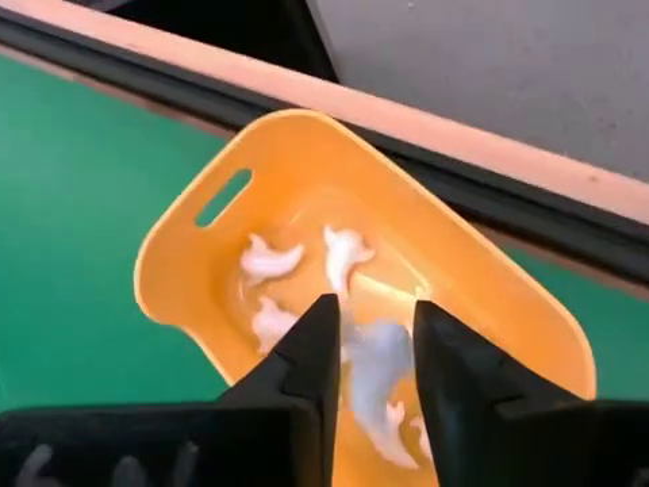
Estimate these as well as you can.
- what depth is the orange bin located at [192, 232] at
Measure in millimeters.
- 192 mm from the camera.
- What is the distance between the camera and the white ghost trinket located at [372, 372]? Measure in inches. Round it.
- 7 in.
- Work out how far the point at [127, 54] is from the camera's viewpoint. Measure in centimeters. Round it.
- The depth is 27 cm.
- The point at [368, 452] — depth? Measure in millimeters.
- 177 mm or so.
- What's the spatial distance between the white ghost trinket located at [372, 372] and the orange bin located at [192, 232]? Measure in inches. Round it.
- Looks like 4 in.
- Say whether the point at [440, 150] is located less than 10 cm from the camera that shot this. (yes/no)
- No.
